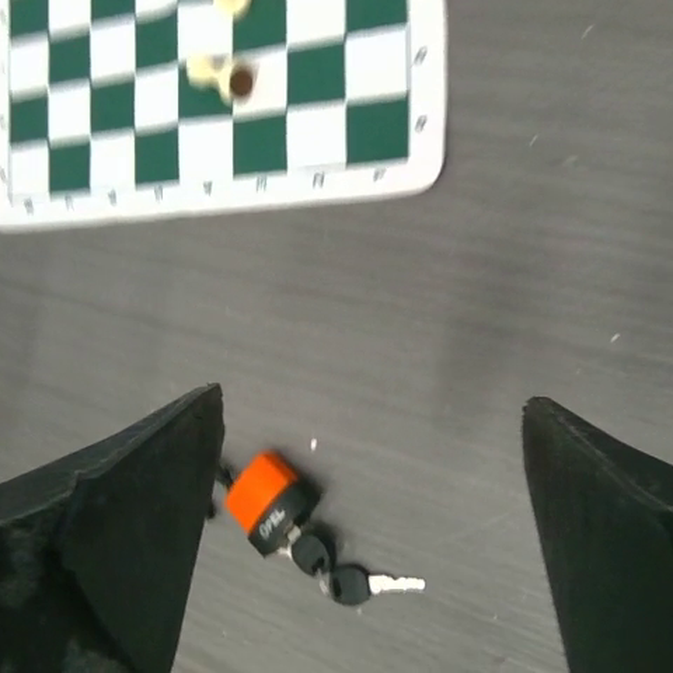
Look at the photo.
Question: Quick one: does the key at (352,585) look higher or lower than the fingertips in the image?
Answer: Lower.

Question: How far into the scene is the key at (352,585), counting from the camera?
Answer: 13 inches.

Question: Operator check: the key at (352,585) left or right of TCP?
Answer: Left.

